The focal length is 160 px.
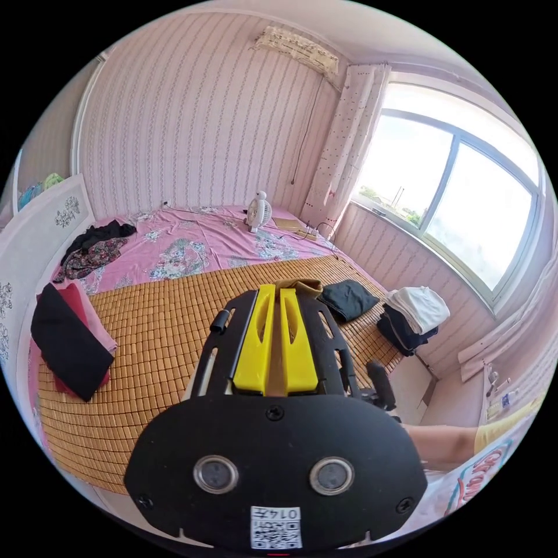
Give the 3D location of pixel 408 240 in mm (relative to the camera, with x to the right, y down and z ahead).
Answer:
(1228, -426, 1274)

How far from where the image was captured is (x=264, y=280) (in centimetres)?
84.8

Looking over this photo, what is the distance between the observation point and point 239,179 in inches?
61.00

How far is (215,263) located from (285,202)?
157.4 centimetres

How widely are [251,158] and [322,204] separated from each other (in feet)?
3.396

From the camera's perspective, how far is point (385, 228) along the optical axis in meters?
1.445

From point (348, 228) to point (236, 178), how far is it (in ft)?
4.630

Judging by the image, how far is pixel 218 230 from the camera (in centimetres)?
115.8

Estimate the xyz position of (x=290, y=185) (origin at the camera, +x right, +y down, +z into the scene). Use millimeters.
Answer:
(119, -1277, 1875)

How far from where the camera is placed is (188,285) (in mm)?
698

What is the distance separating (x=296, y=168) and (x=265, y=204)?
105.3cm

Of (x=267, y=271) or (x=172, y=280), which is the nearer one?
(x=172, y=280)

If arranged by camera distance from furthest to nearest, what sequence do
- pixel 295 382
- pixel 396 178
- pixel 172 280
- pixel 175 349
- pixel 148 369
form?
pixel 396 178 → pixel 172 280 → pixel 175 349 → pixel 148 369 → pixel 295 382

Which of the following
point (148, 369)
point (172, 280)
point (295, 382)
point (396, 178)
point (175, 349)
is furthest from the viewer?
point (396, 178)

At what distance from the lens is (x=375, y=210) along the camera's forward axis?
1523mm

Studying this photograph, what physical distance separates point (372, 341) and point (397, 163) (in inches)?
72.34

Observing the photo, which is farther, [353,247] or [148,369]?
[353,247]

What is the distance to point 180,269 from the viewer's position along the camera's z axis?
2.523ft

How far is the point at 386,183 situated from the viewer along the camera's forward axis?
1.390m

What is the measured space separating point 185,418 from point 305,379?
50 mm

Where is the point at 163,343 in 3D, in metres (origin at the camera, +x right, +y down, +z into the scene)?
(-0.416, 0.205, 0.468)

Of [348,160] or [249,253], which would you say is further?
[348,160]

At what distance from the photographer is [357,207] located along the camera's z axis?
5.383ft
